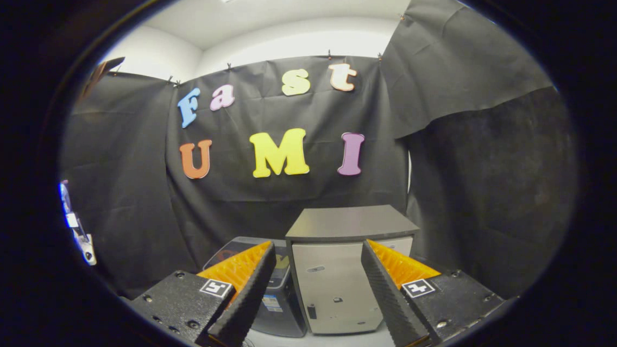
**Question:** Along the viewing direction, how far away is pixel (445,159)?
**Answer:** 61.0 cm

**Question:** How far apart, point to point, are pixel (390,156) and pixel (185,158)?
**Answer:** 148.1 cm

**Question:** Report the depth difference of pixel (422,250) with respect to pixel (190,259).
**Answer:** -27.0 cm

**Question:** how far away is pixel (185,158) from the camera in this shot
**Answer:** 112.0 cm

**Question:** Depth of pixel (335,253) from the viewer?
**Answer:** 42.8 cm

